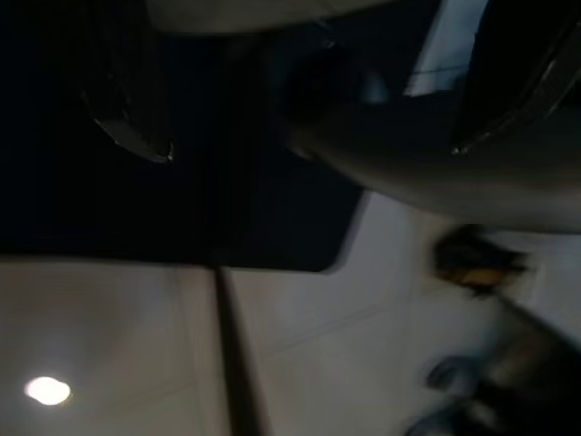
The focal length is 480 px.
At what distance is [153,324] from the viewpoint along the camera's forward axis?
0.89m

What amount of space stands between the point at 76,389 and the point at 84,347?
0.302ft

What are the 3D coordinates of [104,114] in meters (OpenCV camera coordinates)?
(-0.032, -0.018, 0.081)

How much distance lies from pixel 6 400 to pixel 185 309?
13.76 inches

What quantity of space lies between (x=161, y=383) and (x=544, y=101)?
38.79 inches

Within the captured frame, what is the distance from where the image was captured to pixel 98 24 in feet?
0.22

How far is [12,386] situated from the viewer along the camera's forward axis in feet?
2.70

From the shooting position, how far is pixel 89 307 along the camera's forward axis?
2.705 feet

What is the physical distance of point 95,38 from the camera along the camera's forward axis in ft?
0.22

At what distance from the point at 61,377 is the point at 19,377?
0.227 ft

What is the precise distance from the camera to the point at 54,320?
2.663ft

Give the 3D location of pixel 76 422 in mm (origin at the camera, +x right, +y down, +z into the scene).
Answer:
(-409, 390, 895)

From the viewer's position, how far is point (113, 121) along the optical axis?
8.3cm

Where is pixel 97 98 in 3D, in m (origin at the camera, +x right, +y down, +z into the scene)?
(-0.032, -0.020, 0.077)

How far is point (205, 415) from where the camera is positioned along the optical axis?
1052 millimetres

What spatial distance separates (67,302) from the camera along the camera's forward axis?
80.9 cm
